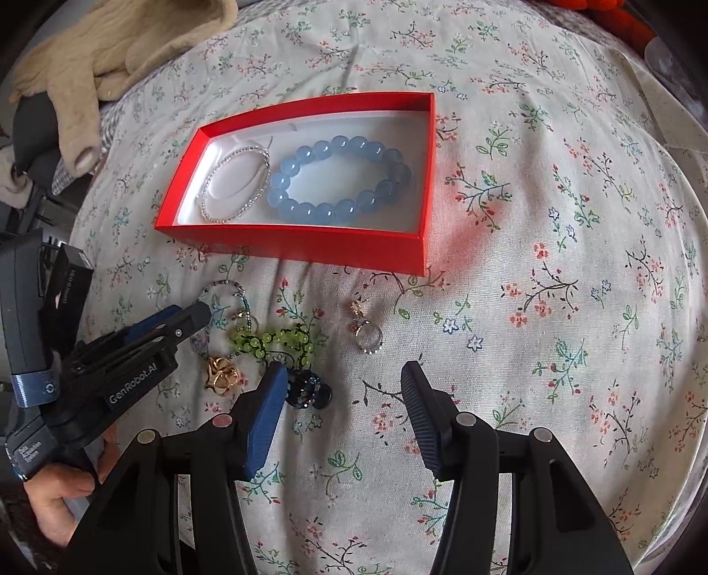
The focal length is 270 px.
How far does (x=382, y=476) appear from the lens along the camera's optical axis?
128 millimetres

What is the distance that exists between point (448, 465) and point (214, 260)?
8.18 inches

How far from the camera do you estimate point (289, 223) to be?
0.457 ft

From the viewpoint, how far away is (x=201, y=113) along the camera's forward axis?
0.26m

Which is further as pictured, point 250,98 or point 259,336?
point 250,98

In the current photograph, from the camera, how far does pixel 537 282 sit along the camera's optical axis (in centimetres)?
13.4

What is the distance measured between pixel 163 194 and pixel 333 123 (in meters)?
0.21

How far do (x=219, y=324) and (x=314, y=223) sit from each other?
0.11m

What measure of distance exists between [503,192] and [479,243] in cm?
4.5

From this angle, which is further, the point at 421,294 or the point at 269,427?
the point at 421,294

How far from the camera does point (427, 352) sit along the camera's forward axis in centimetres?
14.4

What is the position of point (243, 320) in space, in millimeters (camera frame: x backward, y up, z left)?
(-182, -15, 73)

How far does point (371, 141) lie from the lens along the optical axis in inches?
5.25

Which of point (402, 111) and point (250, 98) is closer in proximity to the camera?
point (402, 111)

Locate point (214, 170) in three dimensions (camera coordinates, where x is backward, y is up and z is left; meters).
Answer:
(-0.176, 0.098, 0.101)

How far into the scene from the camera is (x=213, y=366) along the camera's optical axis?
175mm

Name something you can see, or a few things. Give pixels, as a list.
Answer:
- ring (369, 339)
- blue bead bracelet (327, 210)
- clear bracelet (221, 217)

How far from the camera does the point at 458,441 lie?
68 mm
